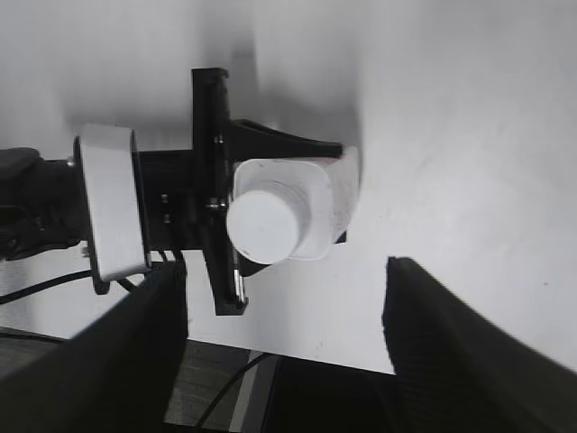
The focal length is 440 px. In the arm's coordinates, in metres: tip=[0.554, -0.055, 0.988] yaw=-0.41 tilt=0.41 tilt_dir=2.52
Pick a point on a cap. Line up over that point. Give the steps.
Cap: pixel (263, 224)
Spot straight below the gripper: (399, 142)
Error right in the picture ≈ -0.044 m
Error up in the picture ≈ -0.018 m
Picture right, in the arm's axes = (cos(yaw), sin(yaw)) = (cos(-0.41), sin(-0.41)) = (0.917, -0.399)
Picture up, in the arm's axes = (-sin(yaw), cos(yaw)) = (0.399, 0.917)
Move = error right × picture right + error up × picture up = -0.044 × (0.917, -0.399) + (-0.018) × (0.399, 0.917) = (-0.048, 0.001) m
Goal = tip + move = (0.554, -0.055) + (-0.048, 0.001) = (0.506, -0.054) m
Length of the move = √((-0.048)² + 0.001²) = 0.048 m
Already lined up (within 0.02 m)? 0.048 ≥ 0.02, so no
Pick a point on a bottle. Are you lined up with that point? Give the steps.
Bottle: pixel (325, 193)
Spot straight below the gripper: (399, 142)
Error right in the picture ≈ -0.022 m
Error up in the picture ≈ -0.010 m
Picture right, in the arm's axes = (cos(yaw), sin(yaw)) = (cos(-0.41), sin(-0.41)) = (0.917, -0.399)
Picture up, in the arm's axes = (-sin(yaw), cos(yaw)) = (0.399, 0.917)
Move = error right × picture right + error up × picture up = -0.022 × (0.917, -0.399) + (-0.010) × (0.399, 0.917) = (-0.024, 0.000) m
Goal = tip + move = (0.554, -0.055) + (-0.024, 0.000) = (0.530, -0.055) m
Length of the move = √((-0.024)² + 0.000²) = 0.024 m
Lined up (within 0.02 m)? 0.024 ≥ 0.02, so no
